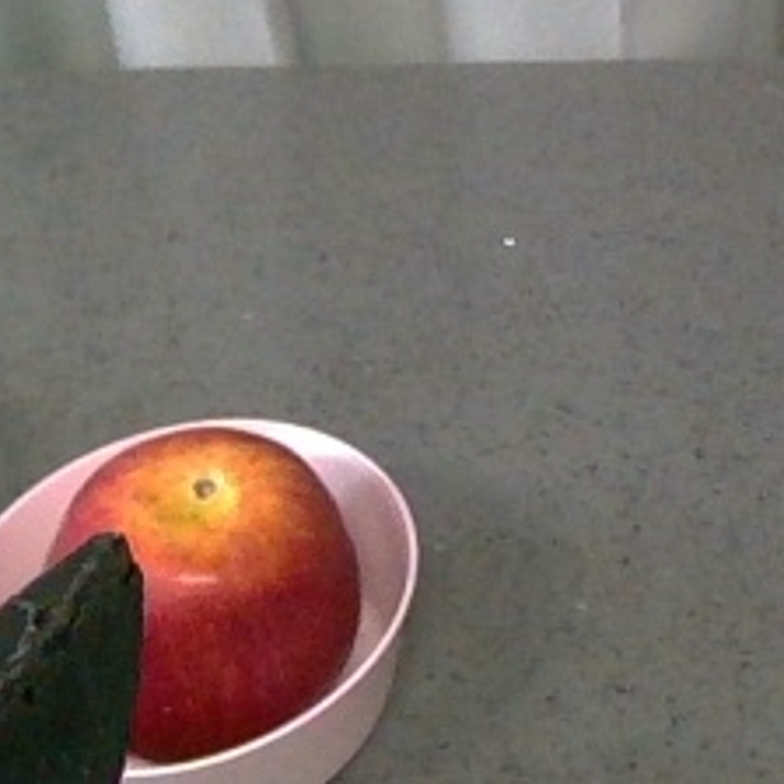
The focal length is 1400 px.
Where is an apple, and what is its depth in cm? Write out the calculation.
Position in the image: (232, 526)
Endpoints: (154, 435), (275, 726)
Size in pixels = sqrt((275 - 154)^2 + (726 - 435)^2) = 315 px
Real size: about 7.9 cm
Distance = focal length * real size / size in pixels = 1400 * 7.9 / 315 = 35.1 cm
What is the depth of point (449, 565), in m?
0.416
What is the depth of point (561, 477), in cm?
44.9
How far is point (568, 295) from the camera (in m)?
0.536
